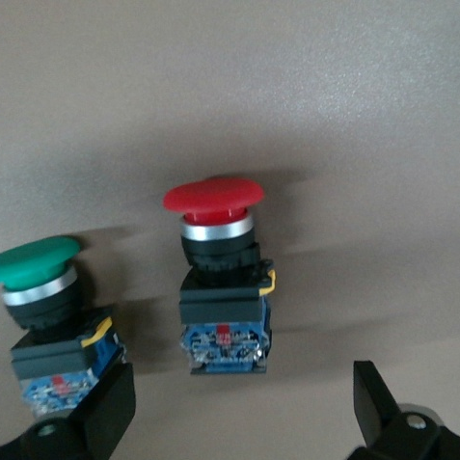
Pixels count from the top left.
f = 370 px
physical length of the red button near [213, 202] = 4 cm
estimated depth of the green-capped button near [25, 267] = 14 cm
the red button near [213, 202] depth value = 14 cm
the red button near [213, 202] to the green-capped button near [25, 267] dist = 8 cm
